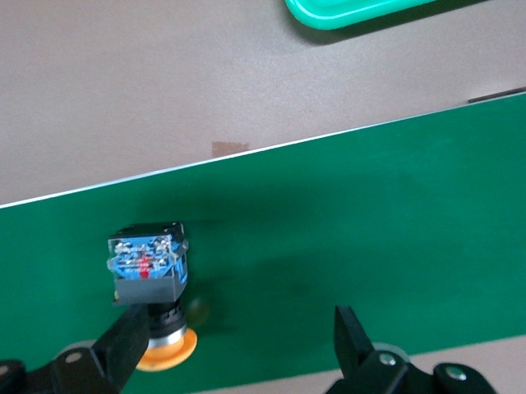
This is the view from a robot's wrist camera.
In the photo, the green tray at pixel (318, 14) is found to the right of the gripper.
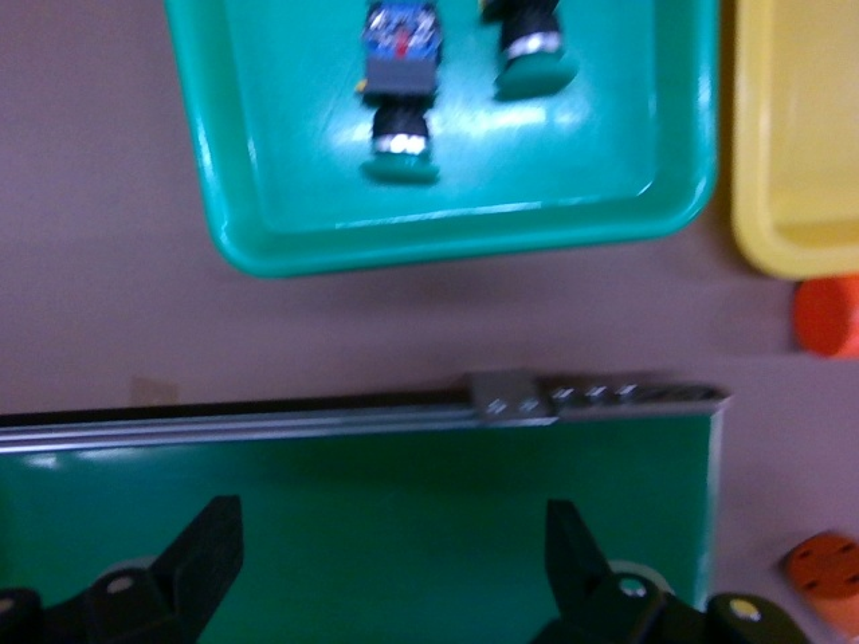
In the photo, the yellow tray at pixel (797, 46) is found to the right of the gripper.
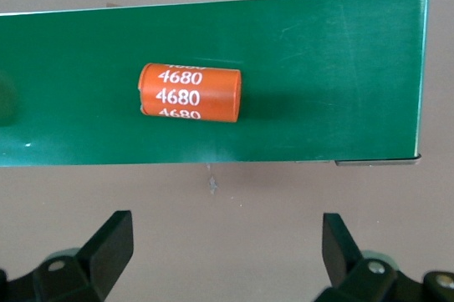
In the photo, the green tray at pixel (330, 64) is found to the right of the gripper.
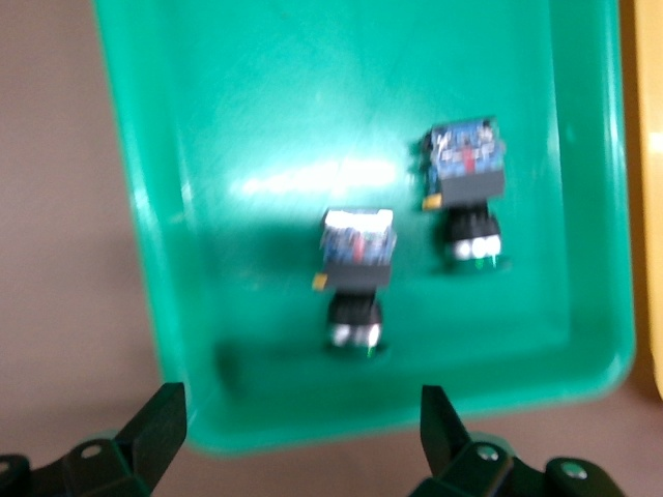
In the photo, the green tray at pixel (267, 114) is found to the left of the gripper.
